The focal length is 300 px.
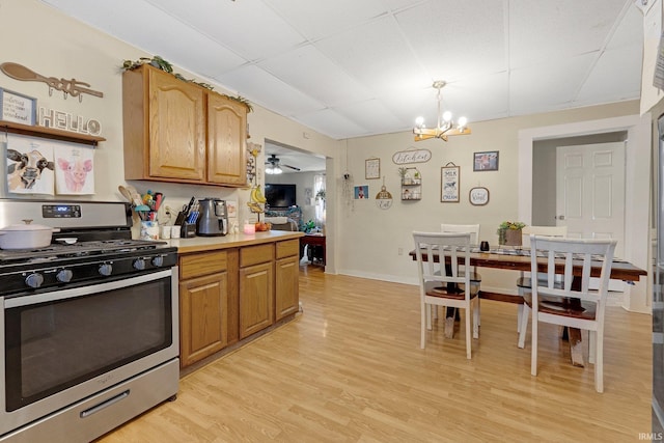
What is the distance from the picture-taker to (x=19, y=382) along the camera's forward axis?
121 cm

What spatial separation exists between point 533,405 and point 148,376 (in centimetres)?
220

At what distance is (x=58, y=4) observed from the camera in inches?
72.4

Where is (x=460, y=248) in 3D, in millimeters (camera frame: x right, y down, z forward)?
(1164, 245, 2727)

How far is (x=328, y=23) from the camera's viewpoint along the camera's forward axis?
2041 millimetres

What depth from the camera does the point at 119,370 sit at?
1.53 meters

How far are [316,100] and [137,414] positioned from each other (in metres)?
3.16

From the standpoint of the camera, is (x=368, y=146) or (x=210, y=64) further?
(x=368, y=146)

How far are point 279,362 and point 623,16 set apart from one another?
3.30m

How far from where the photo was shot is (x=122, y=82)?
2209 mm

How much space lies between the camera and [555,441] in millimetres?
1472

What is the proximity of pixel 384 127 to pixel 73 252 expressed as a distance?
4.02m

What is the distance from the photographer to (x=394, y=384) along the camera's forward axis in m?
1.97

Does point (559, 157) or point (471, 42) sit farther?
point (559, 157)

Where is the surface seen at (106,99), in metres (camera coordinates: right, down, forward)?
(-1.60, -0.87, 2.12)

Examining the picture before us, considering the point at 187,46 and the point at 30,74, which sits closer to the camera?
the point at 30,74

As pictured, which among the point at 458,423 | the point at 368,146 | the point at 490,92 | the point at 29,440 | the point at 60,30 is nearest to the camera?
the point at 29,440

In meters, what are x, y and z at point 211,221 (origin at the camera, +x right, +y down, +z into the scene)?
(-1.05, 0.00, 2.62)

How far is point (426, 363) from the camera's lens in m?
2.24

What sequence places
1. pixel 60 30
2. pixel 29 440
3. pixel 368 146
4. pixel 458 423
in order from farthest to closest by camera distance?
pixel 368 146
pixel 60 30
pixel 458 423
pixel 29 440

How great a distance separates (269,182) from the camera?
9.48 metres

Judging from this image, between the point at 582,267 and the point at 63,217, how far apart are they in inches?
133

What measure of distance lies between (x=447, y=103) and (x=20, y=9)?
11.8ft
